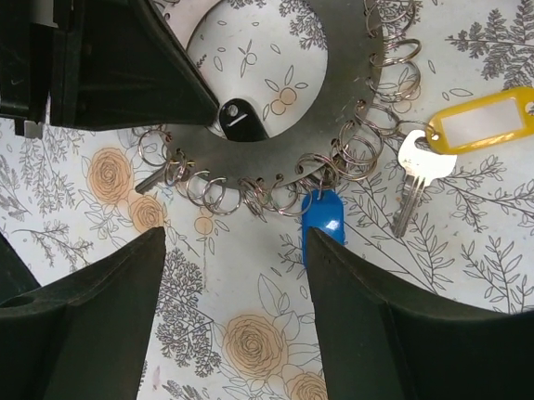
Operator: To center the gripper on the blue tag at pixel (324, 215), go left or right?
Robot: right
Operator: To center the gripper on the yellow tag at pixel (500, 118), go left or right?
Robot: right
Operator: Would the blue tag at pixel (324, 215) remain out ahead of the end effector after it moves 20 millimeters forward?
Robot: yes
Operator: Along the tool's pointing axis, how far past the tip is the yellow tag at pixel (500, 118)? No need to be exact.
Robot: 5 centimeters
